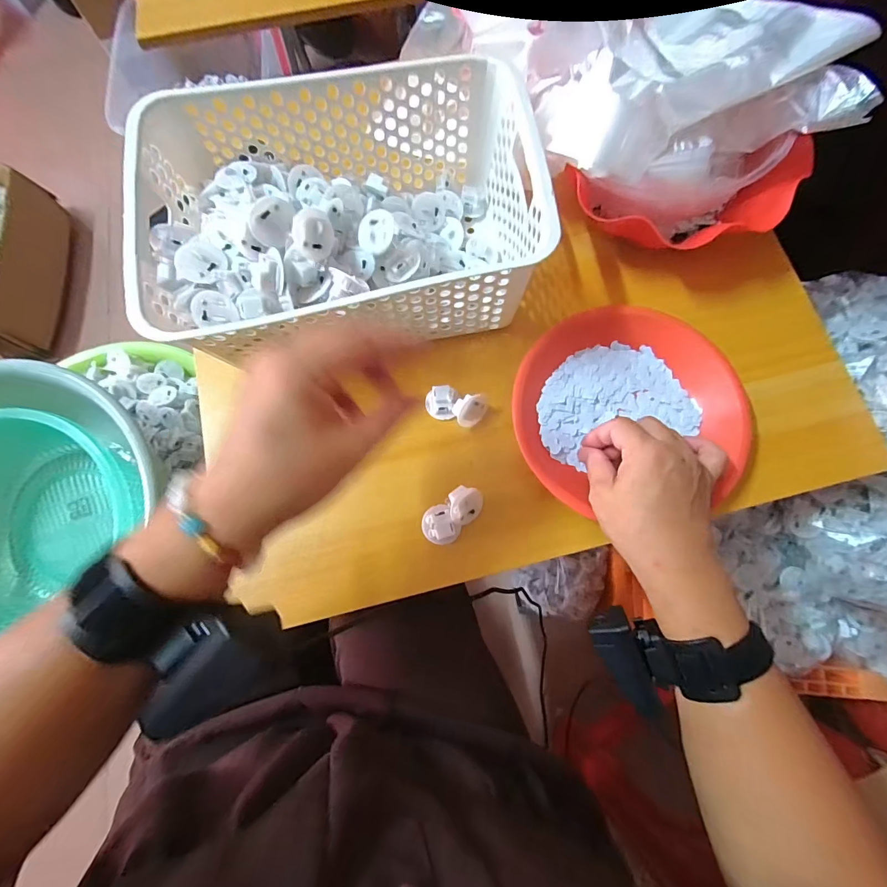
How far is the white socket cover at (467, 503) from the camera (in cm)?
35.5
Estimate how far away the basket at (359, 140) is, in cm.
36.2
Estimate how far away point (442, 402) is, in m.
0.371
